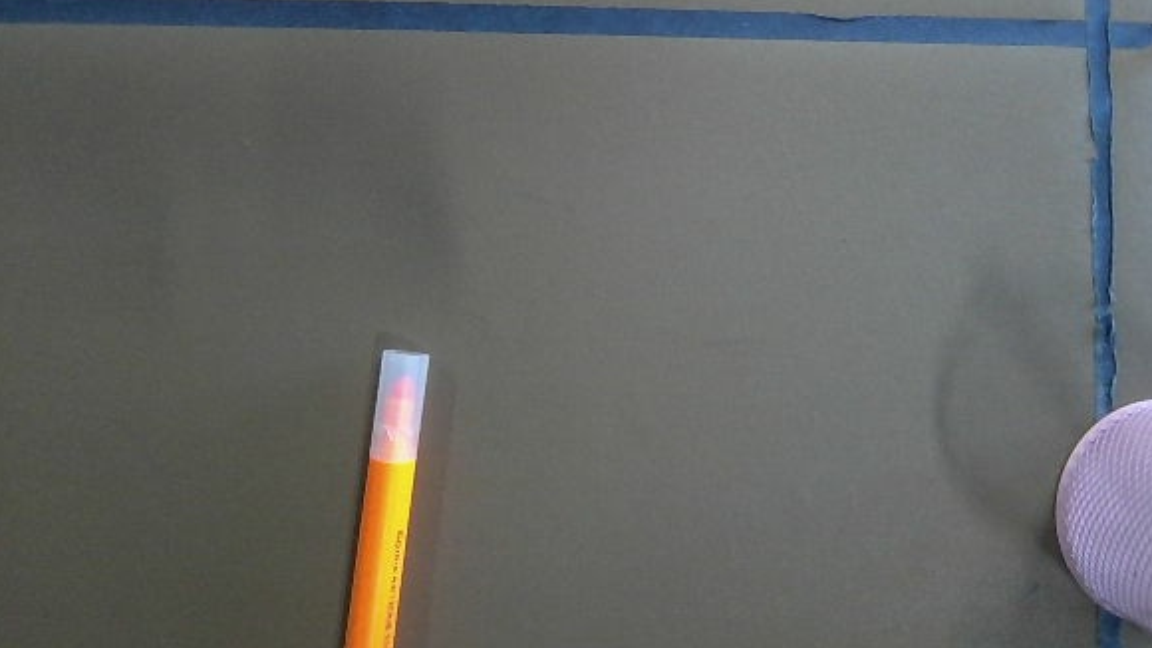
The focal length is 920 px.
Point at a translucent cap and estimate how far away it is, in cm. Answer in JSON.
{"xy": [406, 370], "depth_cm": 31.2}
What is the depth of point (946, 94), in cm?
34.2
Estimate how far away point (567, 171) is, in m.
0.33
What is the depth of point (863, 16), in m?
0.34
